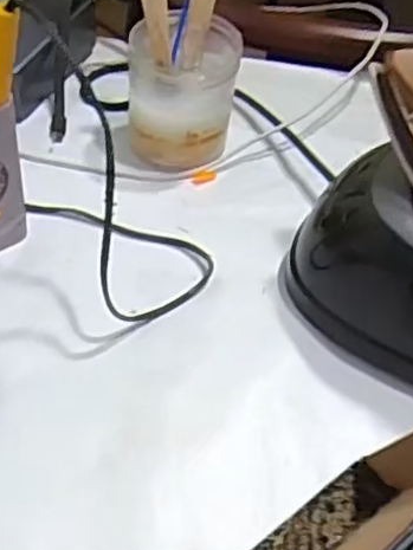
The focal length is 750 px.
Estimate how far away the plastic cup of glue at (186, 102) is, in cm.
59.1
